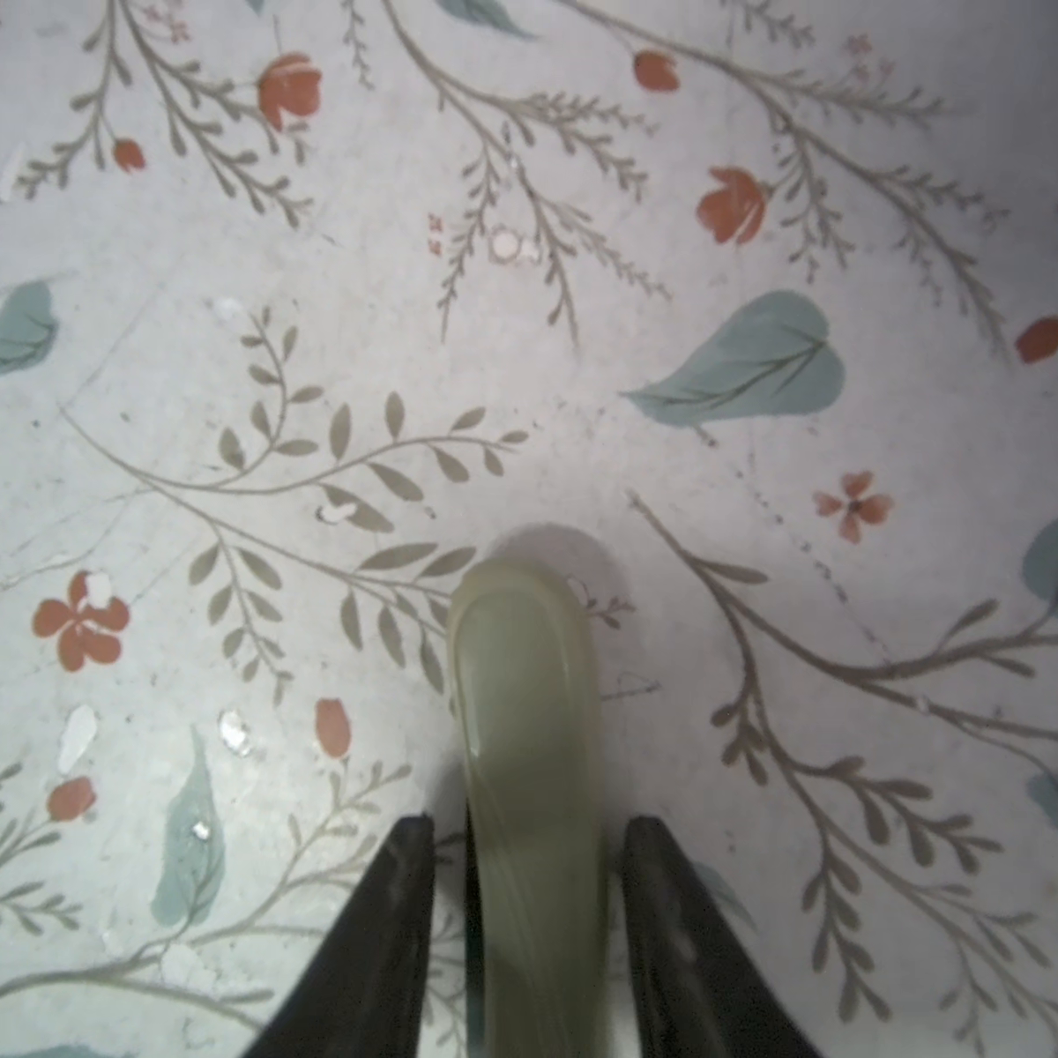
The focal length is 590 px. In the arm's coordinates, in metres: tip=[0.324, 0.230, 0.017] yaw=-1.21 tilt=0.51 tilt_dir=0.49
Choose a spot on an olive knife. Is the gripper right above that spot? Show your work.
Olive knife: pixel (526, 697)
Going straight down, the gripper lands at: (530, 854)
Offset right in the image ≈ -0.001 m
Offset up in the image ≈ 0.024 m
Image right, in the arm's axes = (cos(yaw), sin(yaw)) = (cos(-1.21), sin(-1.21)) = (0.353, -0.936)
Image up, in the arm's axes = (-sin(yaw), cos(yaw)) = (0.936, 0.353)
Move = offset right × image right + offset up × image up = -0.001 × (0.353, -0.936) + 0.024 × (0.936, 0.353) = (0.022, 0.009) m
Target = tip + move = (0.324, 0.230) + (0.022, 0.009) = (0.346, 0.239) m
Distance to move = √(0.022² + 0.009²) = 0.024 m
Lined up (within 0.02 m)? 0.024 ≥ 0.02, so no
